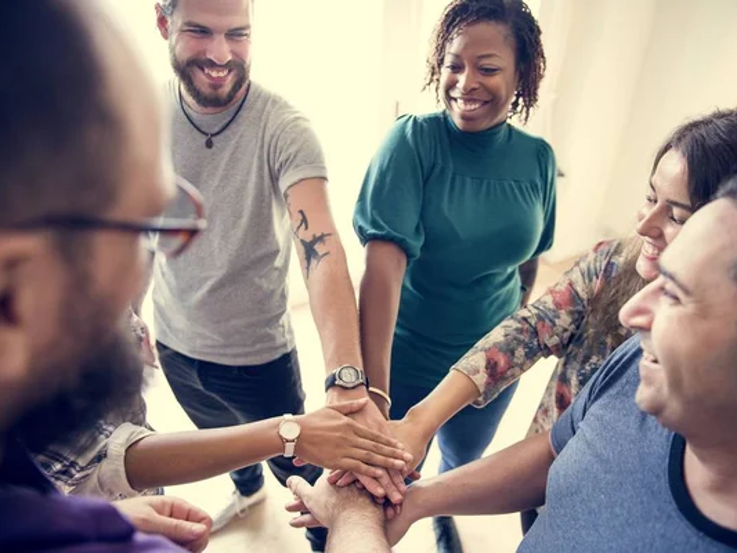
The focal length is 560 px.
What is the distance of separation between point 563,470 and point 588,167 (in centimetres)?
282

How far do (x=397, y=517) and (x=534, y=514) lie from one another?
0.45 m

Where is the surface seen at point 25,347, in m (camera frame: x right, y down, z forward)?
(-0.27, 0.06, 0.46)

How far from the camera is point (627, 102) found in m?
3.24

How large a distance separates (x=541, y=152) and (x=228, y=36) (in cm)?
86

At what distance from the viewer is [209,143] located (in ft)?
4.49

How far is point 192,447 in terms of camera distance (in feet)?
3.41

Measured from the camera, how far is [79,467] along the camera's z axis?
0.89 metres

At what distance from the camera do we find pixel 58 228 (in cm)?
44

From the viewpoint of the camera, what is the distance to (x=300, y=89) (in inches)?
97.8

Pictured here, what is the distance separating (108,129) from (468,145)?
1120 millimetres

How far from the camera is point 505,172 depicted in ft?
4.77

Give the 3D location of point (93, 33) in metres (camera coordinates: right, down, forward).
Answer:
(-0.22, -0.19, 0.45)

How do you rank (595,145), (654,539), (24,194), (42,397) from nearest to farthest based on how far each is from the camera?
1. (24,194)
2. (42,397)
3. (654,539)
4. (595,145)

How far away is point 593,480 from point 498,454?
12.3 inches

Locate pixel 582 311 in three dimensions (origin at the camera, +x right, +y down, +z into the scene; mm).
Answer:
(448, 74, 1159)

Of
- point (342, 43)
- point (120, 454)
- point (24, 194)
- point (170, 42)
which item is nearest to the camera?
point (24, 194)

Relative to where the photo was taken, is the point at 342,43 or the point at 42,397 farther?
the point at 342,43

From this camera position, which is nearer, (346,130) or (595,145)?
(346,130)

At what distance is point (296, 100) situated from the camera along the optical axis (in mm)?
2501

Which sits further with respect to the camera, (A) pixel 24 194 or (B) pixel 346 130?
(B) pixel 346 130

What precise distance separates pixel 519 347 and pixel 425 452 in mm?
324

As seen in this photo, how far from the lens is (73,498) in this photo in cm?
49
